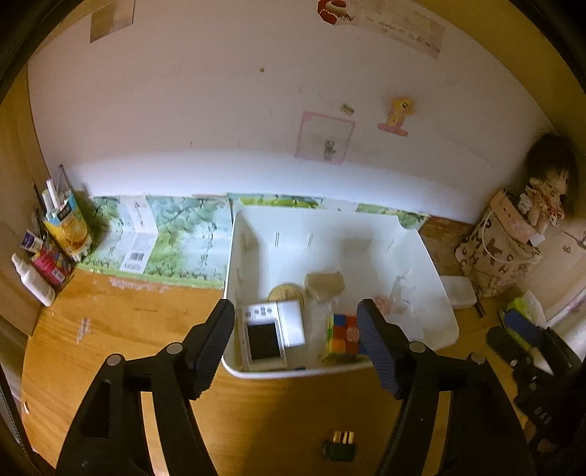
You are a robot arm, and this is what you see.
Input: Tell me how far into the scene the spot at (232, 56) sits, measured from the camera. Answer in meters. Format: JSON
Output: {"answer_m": 0.185}
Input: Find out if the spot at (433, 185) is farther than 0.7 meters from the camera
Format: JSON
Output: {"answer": false}
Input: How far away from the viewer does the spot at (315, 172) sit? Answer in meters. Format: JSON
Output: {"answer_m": 0.317}
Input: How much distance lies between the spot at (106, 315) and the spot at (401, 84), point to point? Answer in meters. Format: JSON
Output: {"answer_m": 0.558}
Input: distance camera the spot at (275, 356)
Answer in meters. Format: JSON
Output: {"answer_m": 0.255}
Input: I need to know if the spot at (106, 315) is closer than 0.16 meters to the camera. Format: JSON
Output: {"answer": false}
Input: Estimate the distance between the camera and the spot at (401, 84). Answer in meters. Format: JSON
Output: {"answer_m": 0.210}
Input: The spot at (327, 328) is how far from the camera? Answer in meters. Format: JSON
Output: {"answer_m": 0.276}
